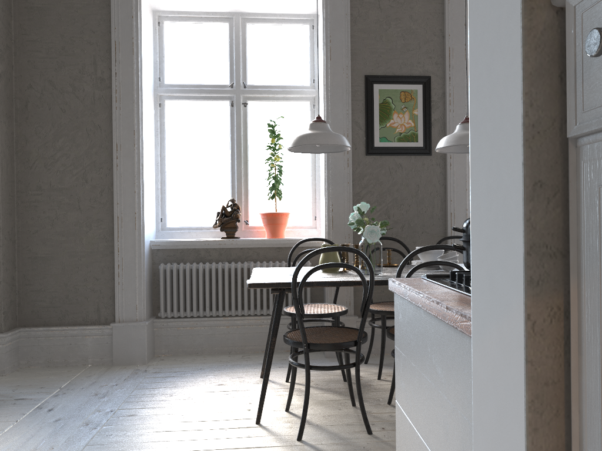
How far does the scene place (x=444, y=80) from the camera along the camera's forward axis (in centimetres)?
407

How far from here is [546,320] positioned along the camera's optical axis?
62 centimetres

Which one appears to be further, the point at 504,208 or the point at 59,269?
the point at 59,269

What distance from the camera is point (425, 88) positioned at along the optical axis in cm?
404

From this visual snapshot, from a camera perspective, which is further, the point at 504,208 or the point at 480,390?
the point at 480,390

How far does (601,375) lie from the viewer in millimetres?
547

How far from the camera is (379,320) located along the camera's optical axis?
374 cm

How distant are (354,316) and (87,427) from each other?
197cm

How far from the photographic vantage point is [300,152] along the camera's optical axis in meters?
3.19

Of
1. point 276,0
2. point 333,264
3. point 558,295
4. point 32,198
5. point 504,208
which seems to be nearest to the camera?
point 558,295

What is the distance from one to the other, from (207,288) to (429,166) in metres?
1.96

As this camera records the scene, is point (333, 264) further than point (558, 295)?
Yes

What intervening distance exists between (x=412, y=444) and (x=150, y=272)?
3100 millimetres

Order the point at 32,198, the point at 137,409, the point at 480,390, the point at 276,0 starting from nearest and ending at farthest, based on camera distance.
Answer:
the point at 480,390 < the point at 137,409 < the point at 32,198 < the point at 276,0

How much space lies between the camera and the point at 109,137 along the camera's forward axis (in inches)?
151

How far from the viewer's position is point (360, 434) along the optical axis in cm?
251

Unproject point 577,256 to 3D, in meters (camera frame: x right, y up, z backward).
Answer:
(0.29, -0.03, -0.59)

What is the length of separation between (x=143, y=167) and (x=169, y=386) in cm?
160

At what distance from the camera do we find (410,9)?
13.3 feet

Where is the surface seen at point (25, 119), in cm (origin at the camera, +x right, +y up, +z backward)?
(-217, 77, -379)

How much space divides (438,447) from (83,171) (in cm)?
347

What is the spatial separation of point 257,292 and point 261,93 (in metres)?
1.63

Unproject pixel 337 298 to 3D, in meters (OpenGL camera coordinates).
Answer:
(0.10, -0.52, -3.70)
